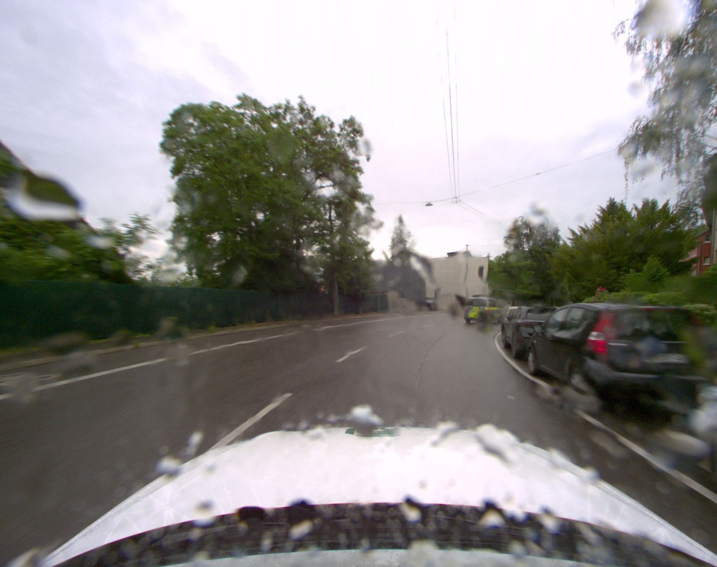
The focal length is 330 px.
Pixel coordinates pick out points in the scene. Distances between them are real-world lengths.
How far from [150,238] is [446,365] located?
11.1m

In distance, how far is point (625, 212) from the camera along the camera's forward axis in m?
22.6

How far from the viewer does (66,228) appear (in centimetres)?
1150

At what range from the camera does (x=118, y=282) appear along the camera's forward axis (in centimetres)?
1211

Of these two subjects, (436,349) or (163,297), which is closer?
(436,349)

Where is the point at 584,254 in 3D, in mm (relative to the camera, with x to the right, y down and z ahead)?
(14923, -1851, 21499)

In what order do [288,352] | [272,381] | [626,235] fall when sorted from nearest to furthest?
[272,381] < [288,352] < [626,235]

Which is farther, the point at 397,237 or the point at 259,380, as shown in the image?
the point at 397,237

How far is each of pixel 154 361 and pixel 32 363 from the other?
7.53ft

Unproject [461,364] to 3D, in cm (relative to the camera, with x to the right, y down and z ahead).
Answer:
(257, 202, 810)

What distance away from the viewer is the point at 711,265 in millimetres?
10075

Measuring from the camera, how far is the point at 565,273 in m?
24.2

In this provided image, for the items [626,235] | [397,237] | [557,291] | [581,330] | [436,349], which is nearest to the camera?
[581,330]

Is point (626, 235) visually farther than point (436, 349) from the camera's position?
Yes

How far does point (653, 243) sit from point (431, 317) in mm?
15165

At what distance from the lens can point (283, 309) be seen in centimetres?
2055

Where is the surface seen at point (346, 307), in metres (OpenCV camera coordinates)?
(-0.93, 2.00, 27.25)

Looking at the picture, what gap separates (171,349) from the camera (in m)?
9.62

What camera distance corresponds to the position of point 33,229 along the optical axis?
432 inches

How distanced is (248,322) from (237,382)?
12.1 metres

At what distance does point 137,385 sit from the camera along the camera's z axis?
5.89 m

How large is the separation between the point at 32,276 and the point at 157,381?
23.5ft

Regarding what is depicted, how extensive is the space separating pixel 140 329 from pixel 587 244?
25.1 metres
